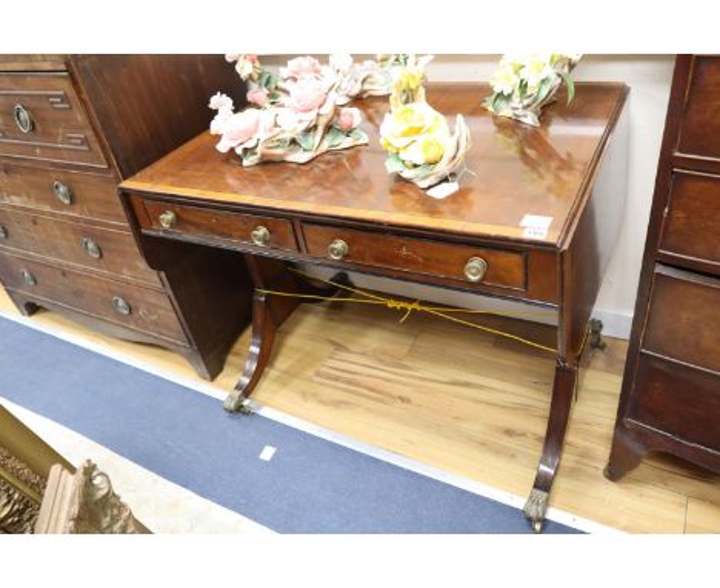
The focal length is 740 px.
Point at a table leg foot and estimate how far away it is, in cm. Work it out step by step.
Location: (553, 444)
Opposite edges: (534, 530), (570, 365)
Size in pixels = sqrt((570 - 534)^2 + (530 - 365)^2) = 169 px
Real size ≈ 39.0 cm
Distance = focal length * real size / size in pixels = 740 * 39.0 / 169 = 170.8 cm
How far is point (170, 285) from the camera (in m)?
2.027
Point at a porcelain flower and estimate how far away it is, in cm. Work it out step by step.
Location: (411, 125)
Opposite edges: (380, 134), (443, 117)
Size in pixels = sqrt((443 - 380)^2 + (134 - 117)^2) = 65 px
Real size ≈ 12.2 cm
Distance = focal length * real size / size in pixels = 740 * 12.2 / 65 = 138.9 cm
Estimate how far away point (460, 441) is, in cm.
191.6
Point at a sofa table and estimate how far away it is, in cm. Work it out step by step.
Location: (406, 231)
Opposite edges: (130, 213), (619, 227)
Size in pixels = sqrt((619 - 130)^2 + (227 - 213)^2) = 489 px
Real size ≈ 97.7 cm
Distance = focal length * real size / size in pixels = 740 * 97.7 / 489 = 147.8 cm
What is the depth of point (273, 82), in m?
1.831
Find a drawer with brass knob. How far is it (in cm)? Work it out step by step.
Location: (419, 256)
Opposite edges: (305, 237), (525, 273)
Size in pixels = sqrt((525 - 305)^2 + (273 - 237)^2) = 223 px
Real size ≈ 42.3 cm
Distance = focal length * real size / size in pixels = 740 * 42.3 / 223 = 140.4 cm
